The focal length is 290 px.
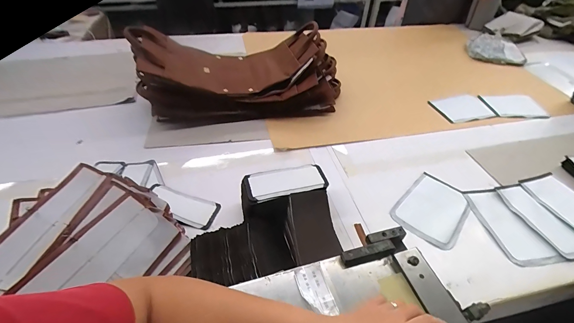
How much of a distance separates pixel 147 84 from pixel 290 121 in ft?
1.47

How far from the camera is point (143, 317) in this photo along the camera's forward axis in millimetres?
297

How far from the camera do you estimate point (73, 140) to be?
31.49 inches

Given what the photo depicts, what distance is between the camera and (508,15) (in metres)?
1.38

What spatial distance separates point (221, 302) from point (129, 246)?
252 mm

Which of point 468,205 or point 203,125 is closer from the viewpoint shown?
point 468,205

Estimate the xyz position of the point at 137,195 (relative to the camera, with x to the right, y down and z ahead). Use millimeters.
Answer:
(-274, 63, 522)

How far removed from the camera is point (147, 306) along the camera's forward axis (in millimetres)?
301

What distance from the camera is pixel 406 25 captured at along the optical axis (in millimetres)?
1477

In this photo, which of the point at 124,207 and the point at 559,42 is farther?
the point at 559,42

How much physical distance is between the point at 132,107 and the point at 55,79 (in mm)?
290

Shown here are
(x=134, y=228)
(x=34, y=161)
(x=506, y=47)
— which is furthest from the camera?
(x=506, y=47)

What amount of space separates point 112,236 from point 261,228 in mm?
253

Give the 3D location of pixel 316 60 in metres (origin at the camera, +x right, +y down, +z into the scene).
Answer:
(0.082, -0.285, 0.805)

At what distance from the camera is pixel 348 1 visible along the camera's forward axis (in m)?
2.15

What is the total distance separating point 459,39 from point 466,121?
0.67m

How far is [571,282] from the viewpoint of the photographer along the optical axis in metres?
0.53

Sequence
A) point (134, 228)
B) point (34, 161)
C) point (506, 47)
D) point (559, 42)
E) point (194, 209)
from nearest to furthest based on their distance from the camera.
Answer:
point (134, 228) < point (194, 209) < point (34, 161) < point (506, 47) < point (559, 42)

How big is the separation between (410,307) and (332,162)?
0.43m

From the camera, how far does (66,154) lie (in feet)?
2.61

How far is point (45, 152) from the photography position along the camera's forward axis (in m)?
0.79

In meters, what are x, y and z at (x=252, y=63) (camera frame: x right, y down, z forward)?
(-0.107, -0.307, 0.889)

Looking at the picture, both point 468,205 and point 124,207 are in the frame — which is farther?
point 468,205
